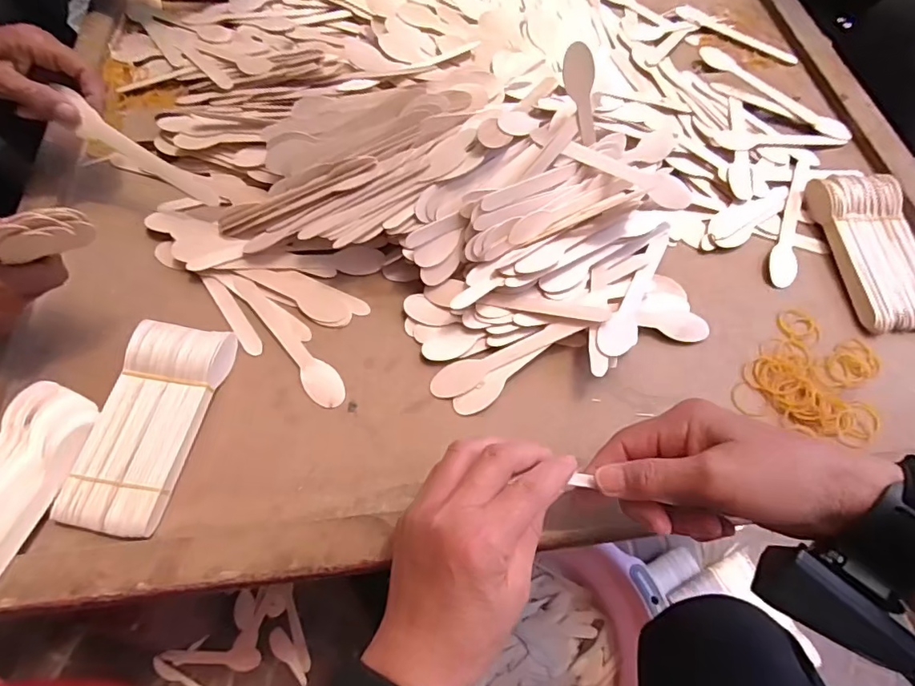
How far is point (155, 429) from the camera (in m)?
0.381
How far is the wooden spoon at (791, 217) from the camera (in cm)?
50.4
